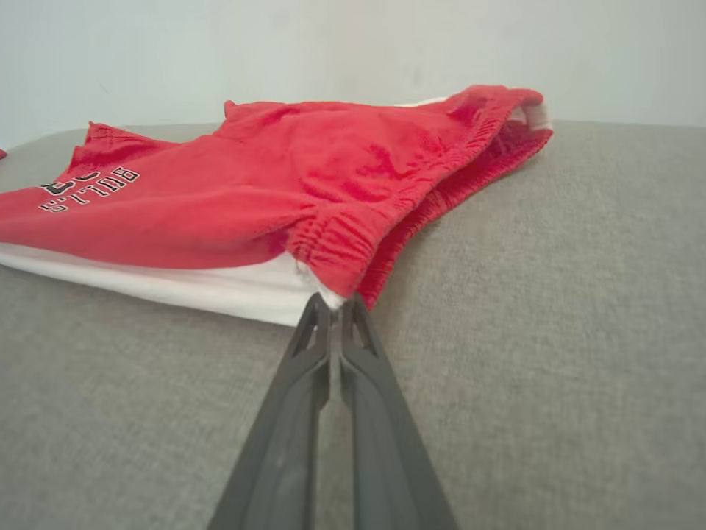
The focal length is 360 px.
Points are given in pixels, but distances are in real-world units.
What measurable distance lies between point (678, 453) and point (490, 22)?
0.468 meters

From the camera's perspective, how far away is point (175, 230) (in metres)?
0.150

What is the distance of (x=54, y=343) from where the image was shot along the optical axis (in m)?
0.159

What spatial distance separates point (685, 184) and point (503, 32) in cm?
32.1

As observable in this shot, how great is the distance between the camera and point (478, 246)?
0.168 metres

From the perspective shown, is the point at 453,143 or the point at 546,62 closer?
the point at 453,143

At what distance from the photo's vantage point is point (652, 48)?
0.376 m

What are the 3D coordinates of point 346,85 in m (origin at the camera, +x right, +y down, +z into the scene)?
(-0.009, -0.252, 0.526)

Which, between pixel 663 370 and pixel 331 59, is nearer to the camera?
pixel 663 370

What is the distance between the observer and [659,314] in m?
0.126

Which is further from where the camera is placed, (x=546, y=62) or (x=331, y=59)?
(x=331, y=59)

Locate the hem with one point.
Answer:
[331,300]

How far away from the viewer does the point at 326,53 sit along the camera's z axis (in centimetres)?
51.1

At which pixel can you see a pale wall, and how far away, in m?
(347, 51), 0.499 m

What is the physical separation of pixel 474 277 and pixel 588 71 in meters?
0.398

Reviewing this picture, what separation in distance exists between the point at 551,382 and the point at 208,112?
68.4 cm

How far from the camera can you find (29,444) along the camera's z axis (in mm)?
125

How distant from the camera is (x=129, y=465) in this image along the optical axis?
0.371 feet

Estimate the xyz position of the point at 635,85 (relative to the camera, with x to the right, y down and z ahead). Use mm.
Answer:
(307, -195, 396)
